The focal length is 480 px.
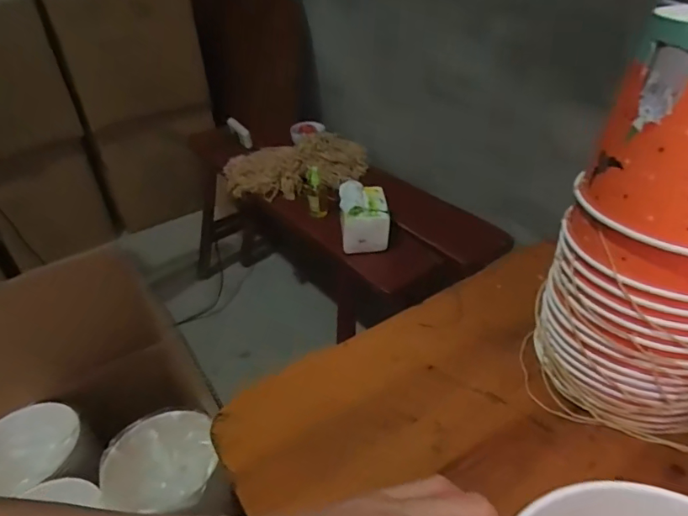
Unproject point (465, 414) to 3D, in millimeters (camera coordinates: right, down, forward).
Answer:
(115, 148, 452)

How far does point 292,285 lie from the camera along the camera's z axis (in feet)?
5.78

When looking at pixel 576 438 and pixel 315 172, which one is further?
pixel 315 172

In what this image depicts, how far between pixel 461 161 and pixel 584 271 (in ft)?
2.70

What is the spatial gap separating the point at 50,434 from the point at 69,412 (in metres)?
0.04

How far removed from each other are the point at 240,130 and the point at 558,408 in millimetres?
1241

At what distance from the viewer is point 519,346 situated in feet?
1.66

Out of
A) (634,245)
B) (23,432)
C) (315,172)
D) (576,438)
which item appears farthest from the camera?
(315,172)

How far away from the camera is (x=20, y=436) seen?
72.7 cm

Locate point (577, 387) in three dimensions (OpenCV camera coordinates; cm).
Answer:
(21.3, 11.8, 43.7)

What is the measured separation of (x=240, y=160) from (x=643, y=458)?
3.738ft

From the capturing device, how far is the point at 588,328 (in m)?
0.41

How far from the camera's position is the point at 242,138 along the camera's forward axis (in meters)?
1.44

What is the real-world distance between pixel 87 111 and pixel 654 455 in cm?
180.4

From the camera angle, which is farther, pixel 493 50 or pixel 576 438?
pixel 493 50

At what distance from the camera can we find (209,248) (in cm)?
158.7

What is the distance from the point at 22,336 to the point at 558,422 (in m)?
0.82

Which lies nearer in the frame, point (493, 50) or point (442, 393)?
point (442, 393)

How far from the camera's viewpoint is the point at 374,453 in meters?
0.42

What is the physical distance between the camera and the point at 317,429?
424 mm

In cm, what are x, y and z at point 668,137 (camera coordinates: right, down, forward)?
(21.2, -7.9, 31.4)

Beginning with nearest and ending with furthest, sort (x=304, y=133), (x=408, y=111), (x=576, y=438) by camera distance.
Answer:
(x=576, y=438) < (x=408, y=111) < (x=304, y=133)

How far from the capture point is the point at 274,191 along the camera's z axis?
3.930 ft
